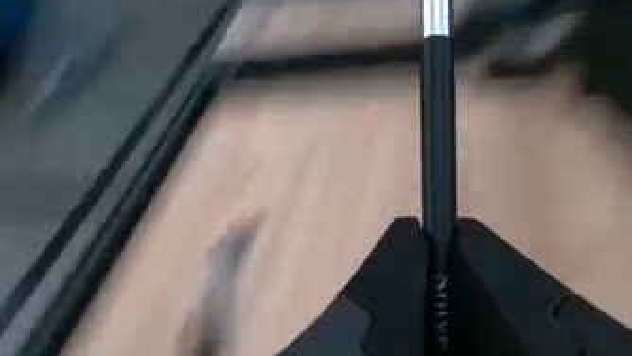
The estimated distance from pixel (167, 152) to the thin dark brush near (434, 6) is 20 in.
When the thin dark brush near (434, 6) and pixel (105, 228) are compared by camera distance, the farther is pixel (105, 228).
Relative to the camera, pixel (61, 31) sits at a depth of 111 in.
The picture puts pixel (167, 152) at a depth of 23 in.
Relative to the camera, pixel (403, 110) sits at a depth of 21 in.
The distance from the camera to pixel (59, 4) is 108 in.
